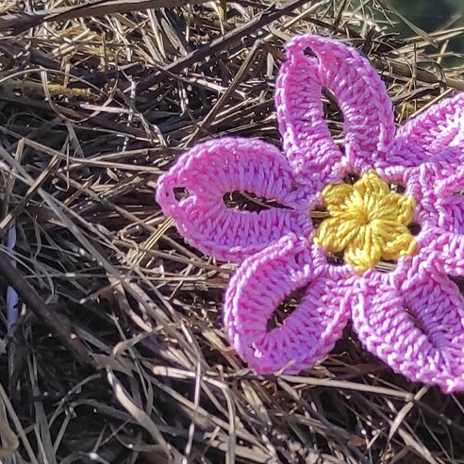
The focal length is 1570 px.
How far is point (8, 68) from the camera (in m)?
0.403
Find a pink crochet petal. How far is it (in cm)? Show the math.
Location: (234, 197)
Edges: (157, 189), (309, 203)
Span in the image = sqrt((309 - 157)^2 + (203 - 189)^2) = 153 px
True span ≈ 3.8 cm
Depth = focal length * true span / span in the image = 1570 * 3.8 / 153 = 39.0 cm
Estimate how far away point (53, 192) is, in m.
0.391
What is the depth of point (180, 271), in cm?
39.4
